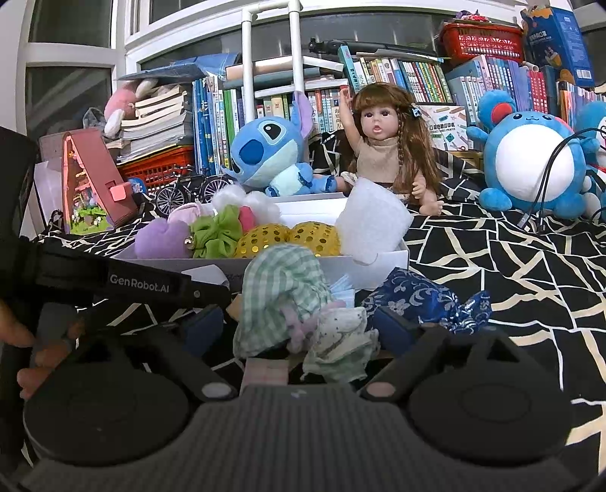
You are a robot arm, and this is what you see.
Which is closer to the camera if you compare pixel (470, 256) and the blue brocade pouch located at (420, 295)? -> The blue brocade pouch located at (420, 295) is in front.
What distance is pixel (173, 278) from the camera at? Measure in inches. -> Roughly 5.6 in from the viewpoint.
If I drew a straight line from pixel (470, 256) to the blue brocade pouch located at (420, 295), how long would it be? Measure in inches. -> Estimated: 5.7 in.
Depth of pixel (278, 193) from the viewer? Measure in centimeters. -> 49.8 cm, roughly.
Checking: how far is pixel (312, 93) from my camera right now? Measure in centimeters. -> About 54.9 cm.
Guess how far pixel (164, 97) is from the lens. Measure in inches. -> I'd say 22.1 in.
